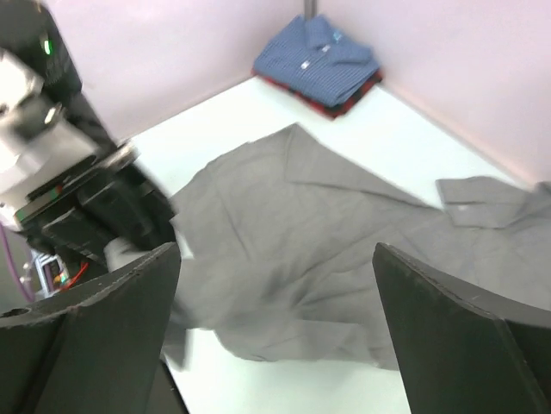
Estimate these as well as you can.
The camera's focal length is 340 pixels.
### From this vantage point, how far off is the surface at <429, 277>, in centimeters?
10.1 centimeters

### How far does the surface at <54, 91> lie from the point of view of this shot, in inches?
9.0 inches

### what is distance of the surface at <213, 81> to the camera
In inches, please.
35.8 inches

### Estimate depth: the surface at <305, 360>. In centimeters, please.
50.4 centimeters

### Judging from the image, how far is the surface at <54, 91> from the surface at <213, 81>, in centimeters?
73.2 centimeters

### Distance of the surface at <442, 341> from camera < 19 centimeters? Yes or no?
Yes

